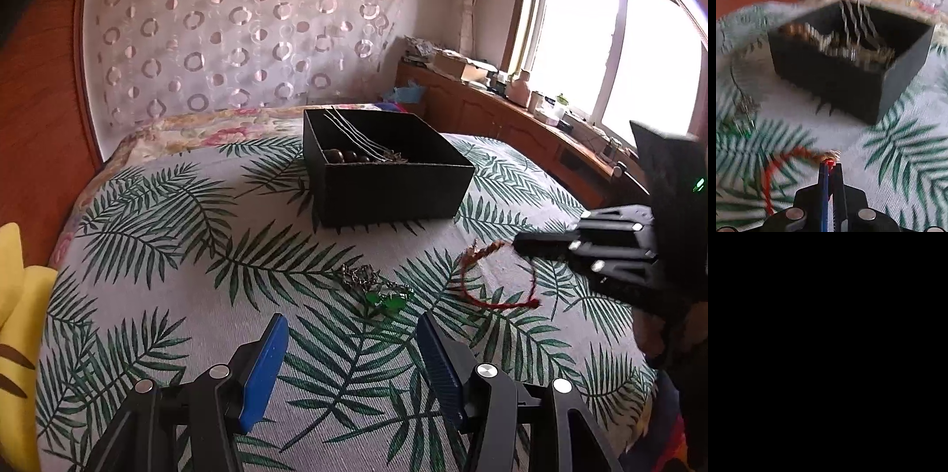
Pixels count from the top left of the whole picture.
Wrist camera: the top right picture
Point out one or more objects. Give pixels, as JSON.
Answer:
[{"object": "red bracelet", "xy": [802, 152]}]

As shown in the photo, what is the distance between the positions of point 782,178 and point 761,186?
17 mm

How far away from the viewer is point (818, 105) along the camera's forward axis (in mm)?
204

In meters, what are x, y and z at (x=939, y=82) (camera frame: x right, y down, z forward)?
(0.122, -0.038, 0.226)

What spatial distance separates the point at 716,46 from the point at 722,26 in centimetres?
8.5

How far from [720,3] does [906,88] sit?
3.108 ft

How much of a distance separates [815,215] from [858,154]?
3.64 inches

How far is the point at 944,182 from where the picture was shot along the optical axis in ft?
0.478

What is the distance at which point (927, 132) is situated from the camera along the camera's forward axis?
0.179 m

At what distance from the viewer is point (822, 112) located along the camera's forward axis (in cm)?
19.7

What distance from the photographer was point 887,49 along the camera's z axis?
0.752ft

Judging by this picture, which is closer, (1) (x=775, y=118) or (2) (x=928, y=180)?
(2) (x=928, y=180)

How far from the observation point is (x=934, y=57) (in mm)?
261

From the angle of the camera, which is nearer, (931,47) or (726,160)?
(726,160)

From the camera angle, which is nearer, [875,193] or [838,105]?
[875,193]

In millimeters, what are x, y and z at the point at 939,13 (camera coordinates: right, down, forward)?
(663, -631, 1122)

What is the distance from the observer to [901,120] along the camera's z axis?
0.620ft

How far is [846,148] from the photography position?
6.73 inches
